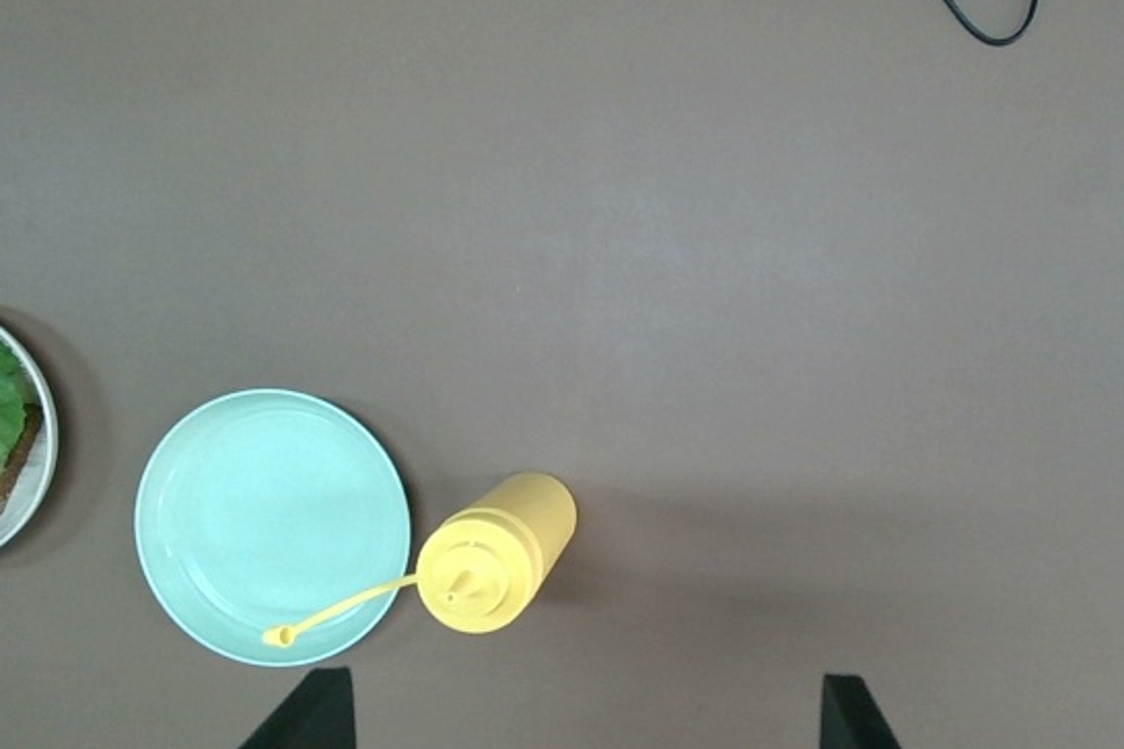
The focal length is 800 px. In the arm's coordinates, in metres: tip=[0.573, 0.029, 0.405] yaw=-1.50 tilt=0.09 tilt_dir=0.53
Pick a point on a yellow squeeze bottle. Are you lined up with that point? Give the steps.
Yellow squeeze bottle: pixel (484, 564)
Where the gripper would land: (651, 469)
Gap right in the picture: about -0.080 m
Gap up in the picture: about -0.027 m
Picture right, in the arm's axes = (cos(yaw), sin(yaw)) = (cos(-1.50), sin(-1.50)) = (0.071, -0.997)
Picture up, in the arm's axes = (-sin(yaw), cos(yaw)) = (0.997, 0.071)
Move = gap right * picture right + gap up * picture up = -0.080 * (0.071, -0.997) + (-0.027) * (0.997, 0.071) = (-0.033, 0.078) m
Target = tip + move = (0.573, 0.029) + (-0.033, 0.078) = (0.540, 0.107) m
Distance to move = sqrt((-0.033)^2 + 0.078^2) = 0.085 m
Lined up (within 0.02 m)? 0.085 >= 0.02, so no
